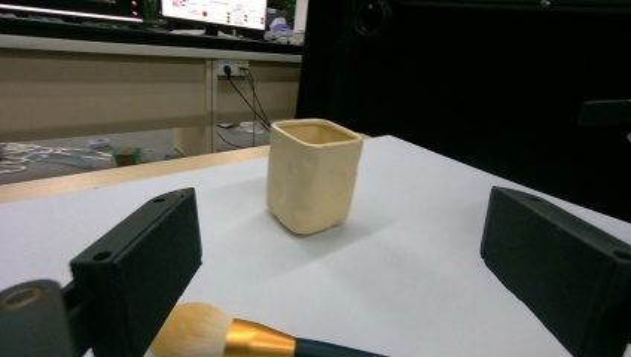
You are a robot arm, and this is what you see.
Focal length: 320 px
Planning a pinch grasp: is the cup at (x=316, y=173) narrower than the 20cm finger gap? yes
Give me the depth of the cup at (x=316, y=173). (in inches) I'd estimate 12in.
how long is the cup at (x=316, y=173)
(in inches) It measures roughly 5in.
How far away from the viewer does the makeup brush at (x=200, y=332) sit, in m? 0.21m.
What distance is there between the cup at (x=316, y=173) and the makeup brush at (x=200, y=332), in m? Close to 0.17m.
